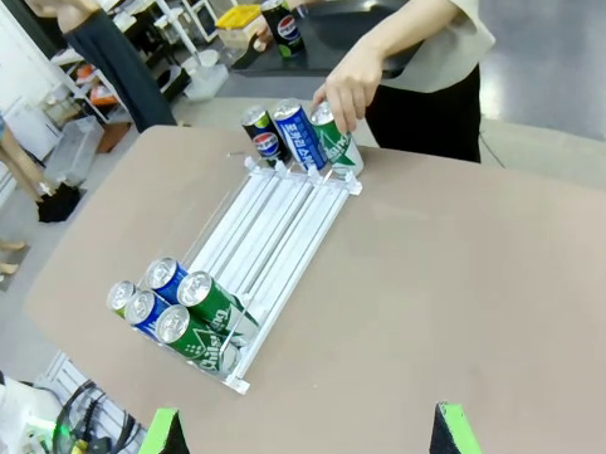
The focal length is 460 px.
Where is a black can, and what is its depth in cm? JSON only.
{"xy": [277, 14], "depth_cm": 75.4}
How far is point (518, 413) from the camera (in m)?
0.48
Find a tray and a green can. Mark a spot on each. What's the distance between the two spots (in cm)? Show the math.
Tray: at (331, 27), depth: about 75.7 cm
Green can: at (201, 294), depth: about 55.2 cm
Gap in the image plane: about 50.5 cm
Depth gap = 75.7 - 55.2 = 20.5 cm
Distance = sqrt(gap in the image plane^2 + depth gap^2) = sqrt(50.5^2 + 20.5^2) = 54.5 cm
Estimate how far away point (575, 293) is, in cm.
52.2
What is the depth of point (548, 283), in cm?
54.3
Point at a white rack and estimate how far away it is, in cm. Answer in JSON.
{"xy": [258, 244], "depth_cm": 75.6}
